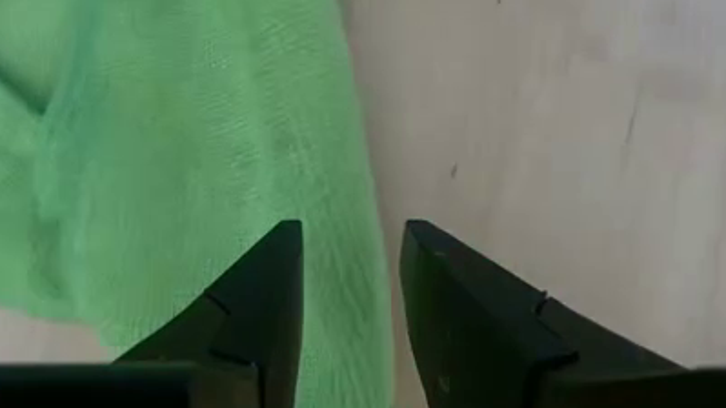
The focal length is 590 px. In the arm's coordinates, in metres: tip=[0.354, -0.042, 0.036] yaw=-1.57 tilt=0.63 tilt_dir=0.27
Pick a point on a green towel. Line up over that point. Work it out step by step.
Green towel: at (80, 110)
Spot straight below the gripper: (365, 270)
Offset right in the image ~ -0.082 m
Offset up in the image ~ 0.046 m
Image right, in the arm's axes = (cos(yaw), sin(yaw)) = (cos(-1.57), sin(-1.57)) = (0.001, -1.000)
Image up, in the arm's axes = (-sin(yaw), cos(yaw)) = (1.000, 0.001)
Move = offset right * image right + offset up * image up = -0.082 * (0.001, -1.000) + 0.046 * (1.000, 0.001) = (0.046, 0.082) m
Target = tip + move = (0.354, -0.042) + (0.046, 0.082) = (0.400, 0.040) m
Length of the move = sqrt(0.046**2 + 0.082**2) = 0.094 m
Lined up to begin with (within 0.02 m)? 0.094 >= 0.02, so no
